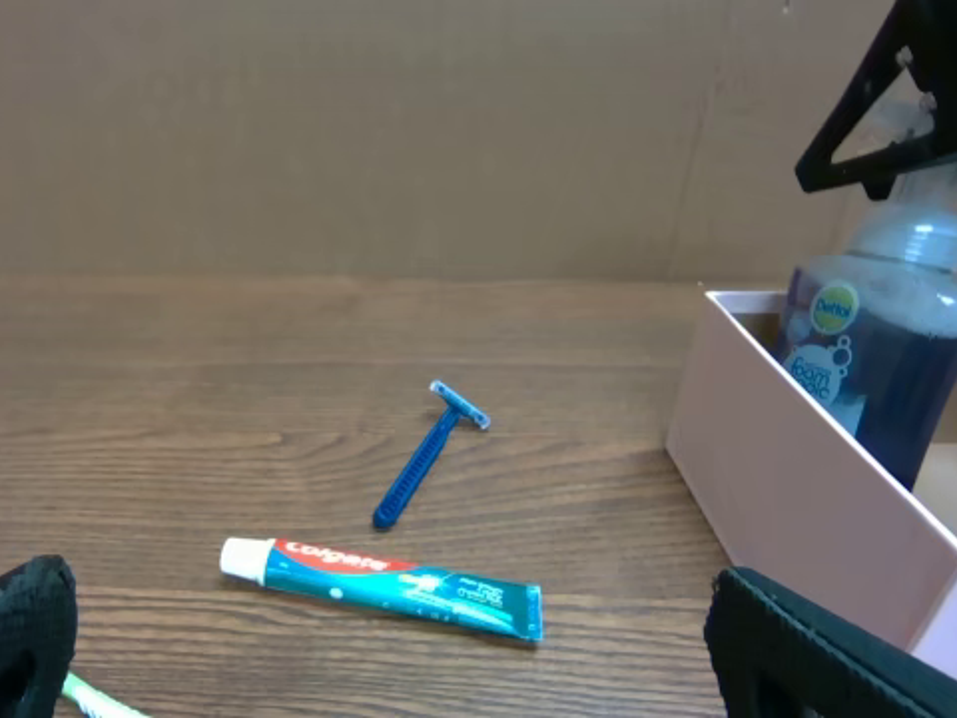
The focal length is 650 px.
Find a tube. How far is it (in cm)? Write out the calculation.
Location: (437, 595)
Endpoints: (222, 550), (540, 614)
Apparent size = √((540 − 222)² + (614 − 550)²) = 324 px
Real size ≈ 14.4 cm
Distance from the camera = focal length × real size / apparent size = 650 × 14.4 / 324 = 28.9 cm
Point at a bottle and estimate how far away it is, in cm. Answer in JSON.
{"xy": [884, 320], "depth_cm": 25.9}
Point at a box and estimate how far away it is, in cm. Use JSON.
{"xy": [906, 559], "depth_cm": 20.2}
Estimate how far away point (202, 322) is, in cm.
53.5
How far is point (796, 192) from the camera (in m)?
0.564
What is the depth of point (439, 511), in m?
0.343
